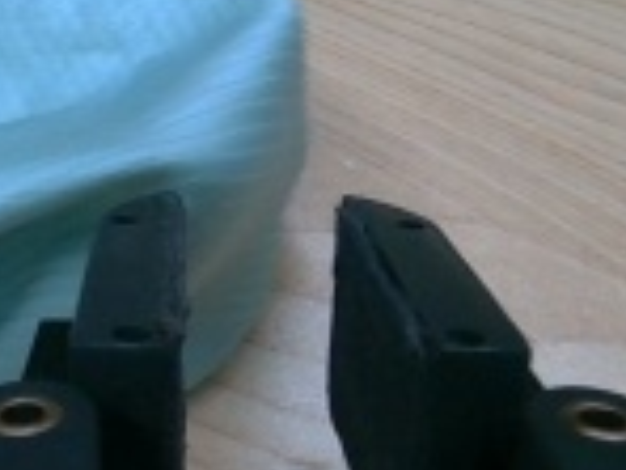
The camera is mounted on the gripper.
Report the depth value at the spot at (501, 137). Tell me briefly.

It's about 7.1 in away.

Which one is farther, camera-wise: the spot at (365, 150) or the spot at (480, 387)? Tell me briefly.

The more distant is the spot at (365, 150).

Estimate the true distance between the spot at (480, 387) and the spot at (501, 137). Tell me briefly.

It comes to 4.5 in.

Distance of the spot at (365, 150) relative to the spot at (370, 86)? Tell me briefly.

My estimate is 0.7 in.

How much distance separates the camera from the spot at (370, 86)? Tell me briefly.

It's 7.4 in away.

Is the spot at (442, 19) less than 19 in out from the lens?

yes

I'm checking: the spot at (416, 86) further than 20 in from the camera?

no

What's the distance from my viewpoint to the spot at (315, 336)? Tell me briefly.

Its depth is about 6.1 in.

